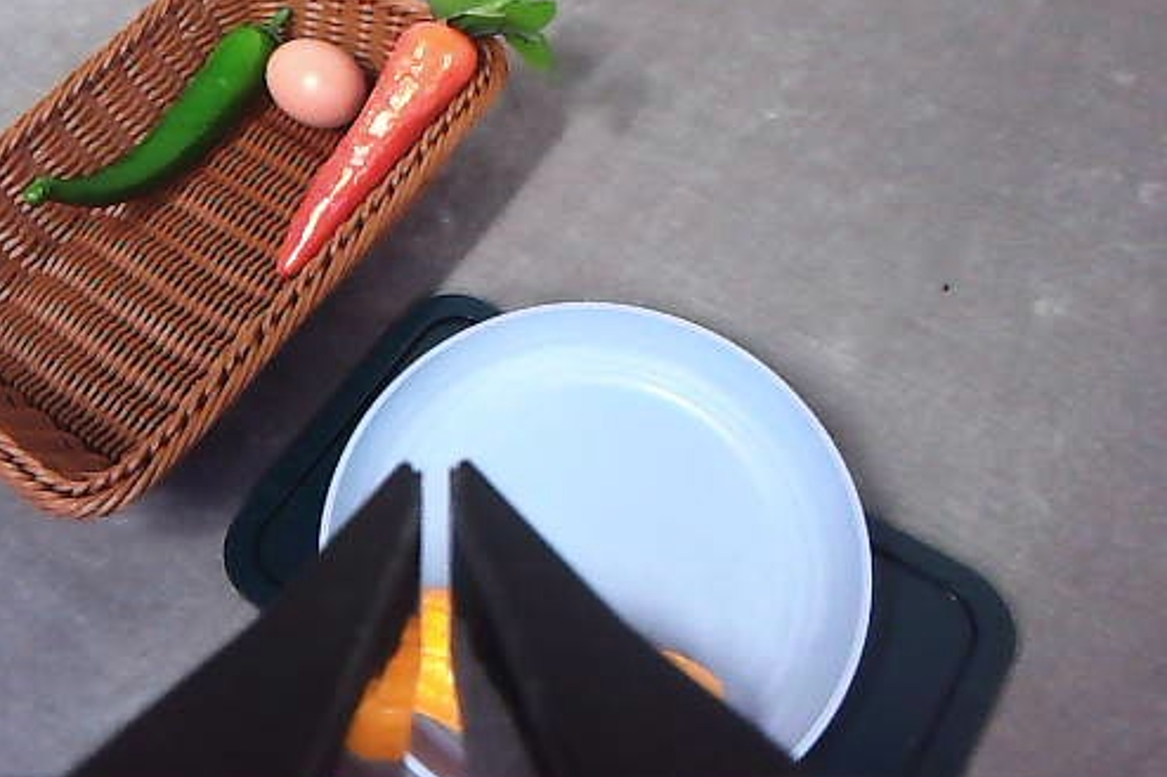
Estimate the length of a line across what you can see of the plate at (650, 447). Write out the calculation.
Physical span ≈ 19.1 cm
Edges: (395, 382), (869, 596)
Apparent span = √((869 - 395)² + (596 - 382)²) = 520 px
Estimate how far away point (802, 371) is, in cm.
45.3
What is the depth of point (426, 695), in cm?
36.9
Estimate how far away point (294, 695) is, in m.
0.074
